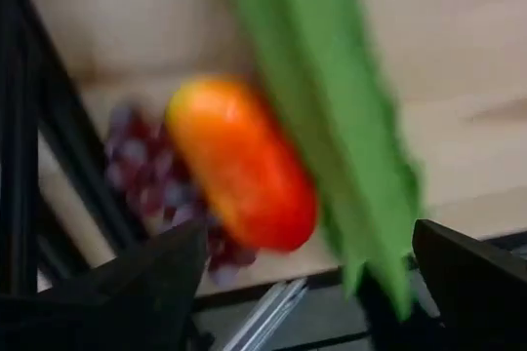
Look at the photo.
If the picture were rotated 90 degrees to the left, would the red-orange fruit @ 242,161 sit above or below the long green beans @ 335,146?
a: below
b: above
a
If I'm looking into the lens and want the red-orange fruit @ 242,161 moved next to the long green beans @ 335,146, do I move it to my left or right?
a: left
b: right
a
